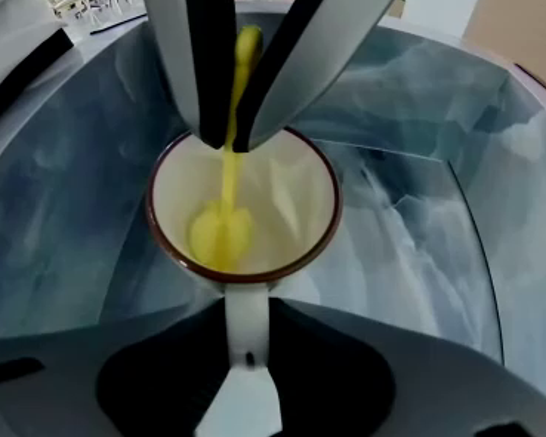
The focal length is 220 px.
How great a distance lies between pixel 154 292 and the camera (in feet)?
0.491

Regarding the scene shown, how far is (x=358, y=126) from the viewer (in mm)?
217

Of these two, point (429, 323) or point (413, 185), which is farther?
point (413, 185)

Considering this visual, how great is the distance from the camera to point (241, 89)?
7.7 cm

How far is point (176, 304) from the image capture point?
148mm

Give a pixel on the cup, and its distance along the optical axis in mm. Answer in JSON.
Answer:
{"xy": [295, 200], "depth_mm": 116}

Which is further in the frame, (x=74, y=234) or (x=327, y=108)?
(x=327, y=108)

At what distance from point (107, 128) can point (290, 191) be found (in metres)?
0.128

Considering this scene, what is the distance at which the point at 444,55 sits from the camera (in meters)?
0.135

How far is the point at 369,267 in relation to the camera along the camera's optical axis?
17.6cm

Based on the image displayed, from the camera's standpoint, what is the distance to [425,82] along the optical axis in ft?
0.528

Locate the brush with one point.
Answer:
[221, 231]

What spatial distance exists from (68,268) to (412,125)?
31.6cm

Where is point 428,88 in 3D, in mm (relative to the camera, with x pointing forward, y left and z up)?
(166, -147, 116)

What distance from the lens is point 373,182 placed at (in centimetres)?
21.7

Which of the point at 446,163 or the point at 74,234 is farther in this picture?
the point at 446,163

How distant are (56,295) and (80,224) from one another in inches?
1.77

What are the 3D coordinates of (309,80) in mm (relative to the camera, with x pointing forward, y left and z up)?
(61, -12, 42)

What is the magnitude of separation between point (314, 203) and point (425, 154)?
219 millimetres
